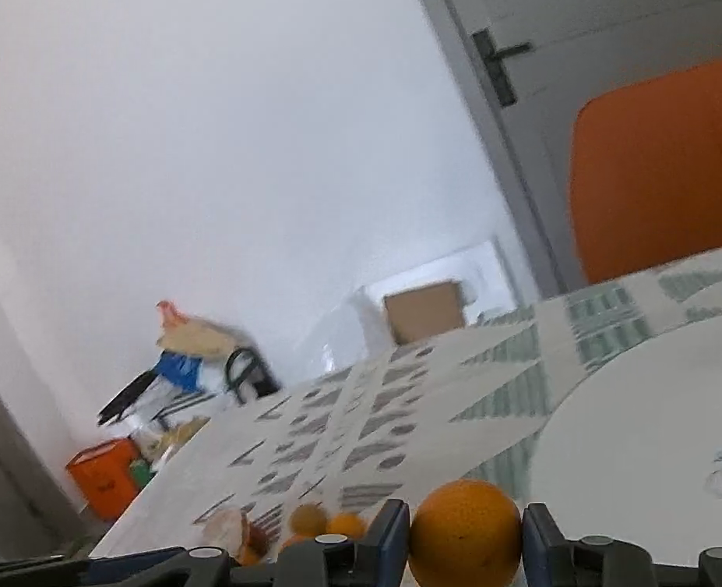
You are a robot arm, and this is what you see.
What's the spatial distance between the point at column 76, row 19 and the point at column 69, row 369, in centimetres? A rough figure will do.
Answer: About 149 cm.
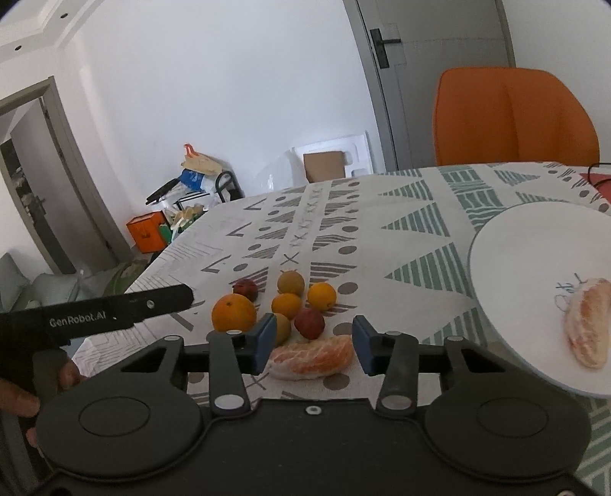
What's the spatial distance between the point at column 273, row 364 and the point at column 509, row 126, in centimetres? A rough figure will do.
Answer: About 73 cm.
